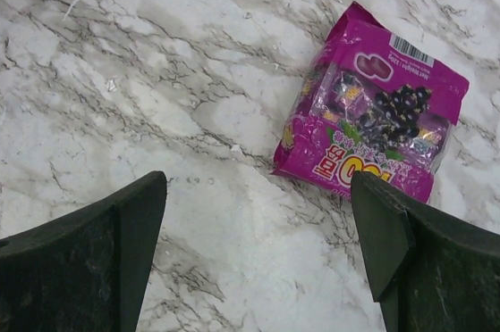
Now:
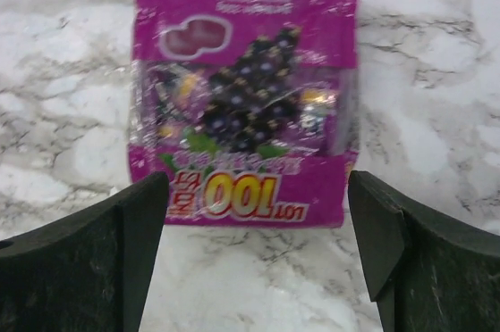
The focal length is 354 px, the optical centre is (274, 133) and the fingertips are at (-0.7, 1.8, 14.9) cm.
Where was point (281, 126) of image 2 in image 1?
[405, 143]
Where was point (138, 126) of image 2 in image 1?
[321, 103]
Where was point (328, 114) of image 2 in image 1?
[432, 148]
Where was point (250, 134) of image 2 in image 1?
[385, 139]
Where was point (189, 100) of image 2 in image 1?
[352, 102]
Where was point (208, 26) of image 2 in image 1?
[382, 64]
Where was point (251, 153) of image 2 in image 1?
[380, 152]
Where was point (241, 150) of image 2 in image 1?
[374, 147]
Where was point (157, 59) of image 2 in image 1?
[349, 68]
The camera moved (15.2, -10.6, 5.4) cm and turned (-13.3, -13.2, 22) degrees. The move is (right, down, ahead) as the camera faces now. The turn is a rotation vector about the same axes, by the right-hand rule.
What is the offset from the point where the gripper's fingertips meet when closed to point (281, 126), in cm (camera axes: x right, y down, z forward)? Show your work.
Same point in image 1: (405, 143)
Lens distortion: small
Without the rotation = (405, 143) rotated by (13.3, 13.2, -22) degrees = (490, -19)
Disparity in x = 490 - 281 = 209 px
Pixels from centre = 490 - 274 = 216 px
Depth = (focal length * move right - pixels from centre * move ahead) / disparity = (354 * 15.2 - 216 * 5.4) / 209 = (5380.8 - 1166.4) / 209 = 4214.4 / 209 = 20.2 cm
Right of the camera = (x - centre x) * depth / focal length = (281 - 274) * 20.2 / 354 = 0.4 cm
Down from the camera = (y - centre y) * depth / focal length = (126 - 133) * 20.2 / 354 = -0.4 cm
From the fingertips = (right, down, depth) - fingertips = (0.4, -0.4, 20.2) - (-0.7, 1.8, 14.9) = (1.1, -2.2, 5.3) cm
Between the fingers? no
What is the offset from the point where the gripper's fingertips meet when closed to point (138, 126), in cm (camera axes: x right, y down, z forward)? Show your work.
Same point in image 1: (321, 103)
Lens distortion: small
Without the rotation = (321, 103) rotated by (13.3, 13.2, -22) degrees = (378, -20)
Disparity in x = 378 - 138 = 240 px
Pixels from centre = 378 - 274 = 104 px
Depth = (focal length * move right - pixels from centre * move ahead) / disparity = (354 * 15.2 - 104 * 5.4) / 240 = (5380.8 - 561.6) / 240 = 4819.2 / 240 = 20.1 cm
Right of the camera = (x - centre x) * depth / focal length = (138 - 274) * 20.1 / 354 = -7.7 cm
Down from the camera = (y - centre y) * depth / focal length = (126 - 133) * 20.1 / 354 = -0.4 cm
From the fingertips = (right, down, depth) - fingertips = (-7.7, -0.4, 20.1) - (-0.7, 1.8, 14.9) = (-7.0, -2.2, 5.2) cm
Between the fingers? no
